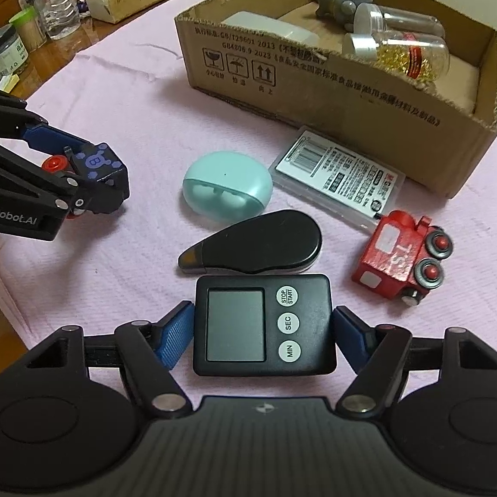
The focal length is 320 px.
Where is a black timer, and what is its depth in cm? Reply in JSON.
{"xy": [254, 326], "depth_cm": 13.5}
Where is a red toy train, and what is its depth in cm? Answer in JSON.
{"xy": [403, 255], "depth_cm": 16.6}
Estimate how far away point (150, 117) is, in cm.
25.6
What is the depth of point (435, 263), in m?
0.162
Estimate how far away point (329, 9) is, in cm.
30.0
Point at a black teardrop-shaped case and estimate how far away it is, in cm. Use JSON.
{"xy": [281, 242], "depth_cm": 18.7}
